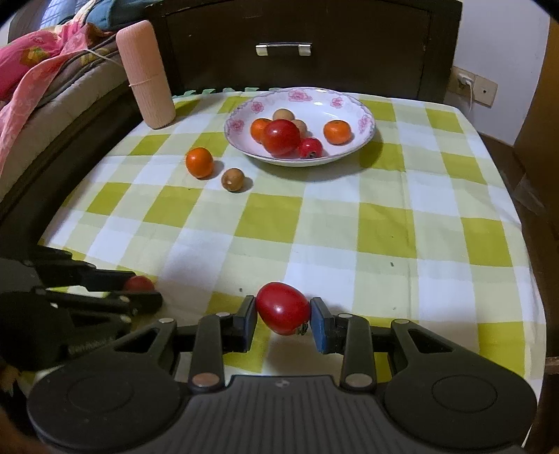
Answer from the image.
In the real scene, the plate at x=315, y=106 and the tomato at x=282, y=136 are separated by 12.2 cm, point to point.
The span of the red fruit at x=282, y=306 from edge to edge is 2.9 cm.
The span of the small brown longan at x=233, y=177 from edge to edge is 2.4 cm.
Seen from the camera, the tomato at x=282, y=136 lies at a depth of 25.6 cm.
